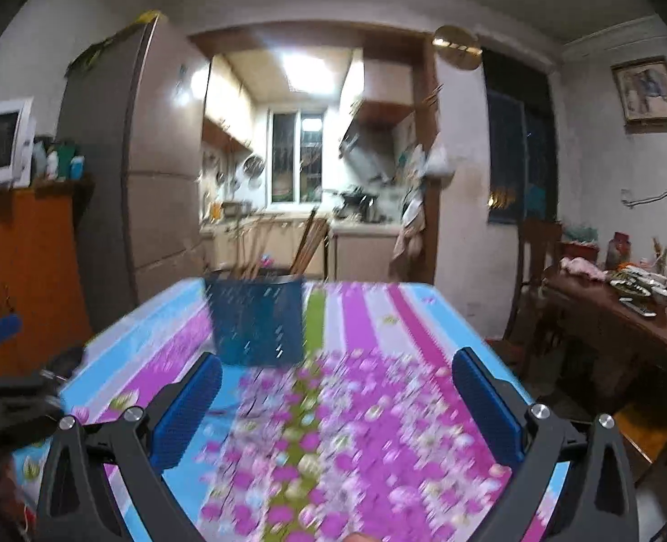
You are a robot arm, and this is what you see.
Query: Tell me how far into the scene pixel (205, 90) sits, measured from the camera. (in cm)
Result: approximately 114.3 cm
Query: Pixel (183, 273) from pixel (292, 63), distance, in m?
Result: approximately 2.234 m
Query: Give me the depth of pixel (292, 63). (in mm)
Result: approximately 2103 mm
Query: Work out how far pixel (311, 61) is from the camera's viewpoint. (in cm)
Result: approximately 208.3 cm
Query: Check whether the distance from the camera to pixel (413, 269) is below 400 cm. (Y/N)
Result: Y
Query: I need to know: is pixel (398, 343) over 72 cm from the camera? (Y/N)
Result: N
